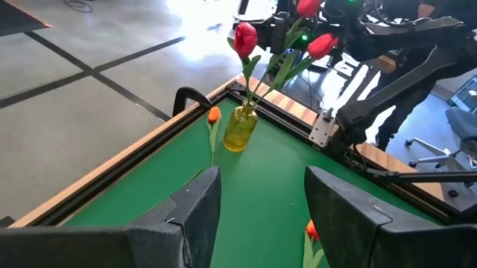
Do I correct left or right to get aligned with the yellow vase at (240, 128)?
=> left
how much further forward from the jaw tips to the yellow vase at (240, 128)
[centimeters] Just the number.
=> 43.3
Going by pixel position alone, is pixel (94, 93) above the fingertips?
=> yes
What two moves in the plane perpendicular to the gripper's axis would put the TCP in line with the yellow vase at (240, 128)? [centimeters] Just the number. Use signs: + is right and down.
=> (-1.3, 11.7)
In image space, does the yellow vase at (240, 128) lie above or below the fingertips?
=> above
